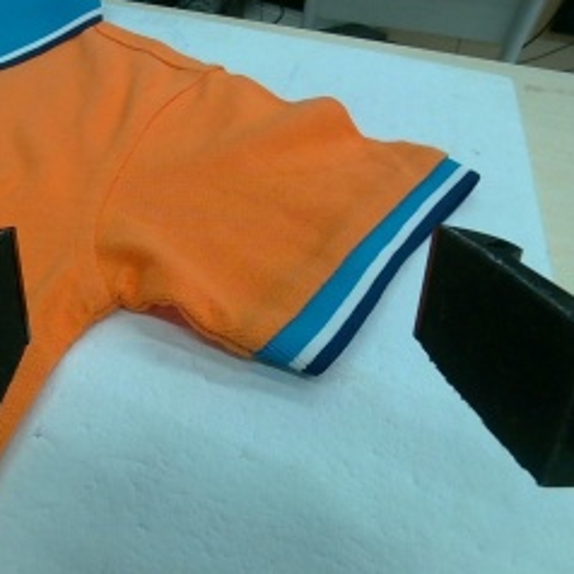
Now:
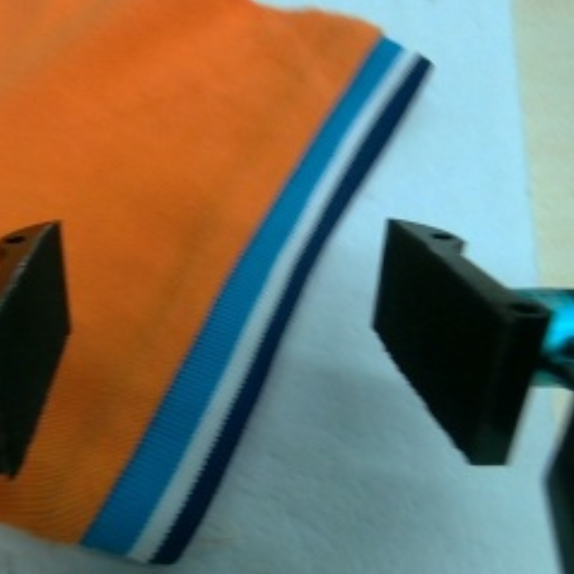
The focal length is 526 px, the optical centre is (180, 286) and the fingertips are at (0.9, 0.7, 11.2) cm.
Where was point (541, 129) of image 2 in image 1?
[557, 240]
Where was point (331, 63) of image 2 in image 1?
[415, 165]
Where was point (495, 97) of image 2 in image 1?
[522, 202]
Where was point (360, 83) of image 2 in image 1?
[432, 174]
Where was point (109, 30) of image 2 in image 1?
[272, 131]
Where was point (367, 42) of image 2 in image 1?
[438, 158]
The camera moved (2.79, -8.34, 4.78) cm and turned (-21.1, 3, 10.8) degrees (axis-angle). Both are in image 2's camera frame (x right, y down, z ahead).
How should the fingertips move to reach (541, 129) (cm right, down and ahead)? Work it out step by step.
Same point in image 1: (557, 240)
Lens distortion: small
Without the rotation = (557, 240) rotated by (21.1, -3, -10.8) degrees = (528, -43)
Shift in y = -43 − 129 = -172 px
Pixels from centre = -43 − 286 = -329 px
Depth = (focal length × move down − pixels from centre × move ahead) ÷ shift = (526 × (-8.34) − (-329) × 4.78) ÷ (-172) = (-4386.84 − (-1572.62)) ÷ (-172) = -2814.22 ÷ (-172) = 16.4 cm
Right of the camera ≈ 11.4 cm
Down from the camera ≈ -5.0 cm
From the fingertips = (right, down, depth) − fingertips = (11.4, -5.0, 16.4) − (0.9, 0.7, 11.2) = (10.5, -5.7, 5.2) cm
Would closing now pinch that exact spot? no
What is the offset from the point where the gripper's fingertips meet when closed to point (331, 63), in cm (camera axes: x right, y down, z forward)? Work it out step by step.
Same point in image 1: (415, 165)
Lens distortion: small
Without the rotation = (415, 165) rotated by (21.1, -3, -10.8) degrees = (373, -113)
Shift in y = -113 − 63 = -176 px
Pixels from centre = -113 − 286 = -399 px
Depth = (focal length × move down − pixels from centre × move ahead) ÷ shift = (526 × (-8.34) − (-399) × 4.78) ÷ (-176) = (-4386.84 − (-1907.22)) ÷ (-176) = -2479.62 ÷ (-176) = 14.1 cm
Right of the camera = (x − centre x) × depth ÷ focal length = (331 − 180) × 14.1 ÷ 526 = 4.0 cm
Down from the camera = (y − centre y) × depth ÷ focal length = (63 − 286) × 14.1 ÷ 526 = -6.0 cm
From the fingertips = (right, down, depth) − fingertips = (4.0, -6.0, 14.1) − (0.9, 0.7, 11.2) = (3.1, -6.7, 2.9) cm
Would closing now pinch that exact spot? no
